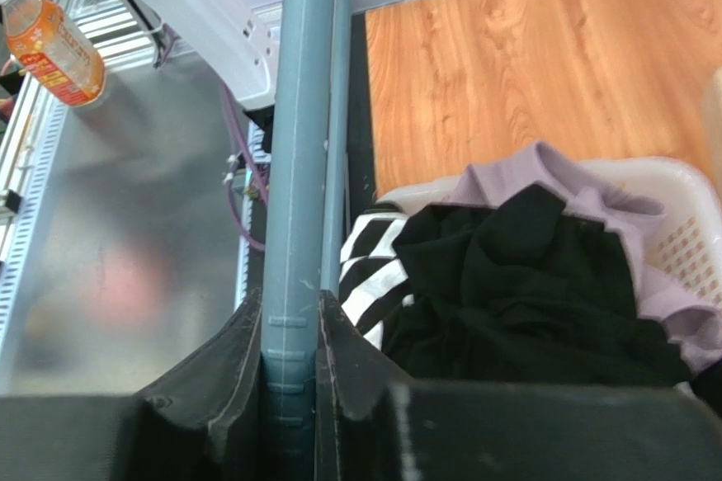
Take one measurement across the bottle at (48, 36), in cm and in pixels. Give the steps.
True size ≈ 9.8 cm
Edge pixels: (19, 62), (69, 19)
Size in the image = √((69 − 19)² + (62 − 19)²) = 66 px
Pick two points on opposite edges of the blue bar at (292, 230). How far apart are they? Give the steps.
True size ≈ 1.2 cm
Edge pixels: (267, 230), (322, 232)
Size in the image = √((322 − 267)² + (232 − 230)²) = 55 px
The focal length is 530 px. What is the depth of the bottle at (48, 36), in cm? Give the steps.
Distance from the camera = focal length × true size / size in the image = 530 × 9.8 / 66 = 78.7 cm
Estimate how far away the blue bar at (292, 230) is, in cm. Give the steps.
Distance from the camera = focal length × true size / size in the image = 530 × 1.2 / 55 = 11.6 cm
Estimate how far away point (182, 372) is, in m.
0.09
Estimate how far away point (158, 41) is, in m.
0.86
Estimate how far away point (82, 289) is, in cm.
69.6
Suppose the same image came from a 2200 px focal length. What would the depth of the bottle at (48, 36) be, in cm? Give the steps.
Distance from the camera = focal length × true size / size in the image = 2200 × 9.8 / 66 = 326.7 cm
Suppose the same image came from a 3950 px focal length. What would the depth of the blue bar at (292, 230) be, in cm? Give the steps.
Distance from the camera = focal length × true size / size in the image = 3950 × 1.2 / 55 = 86.2 cm
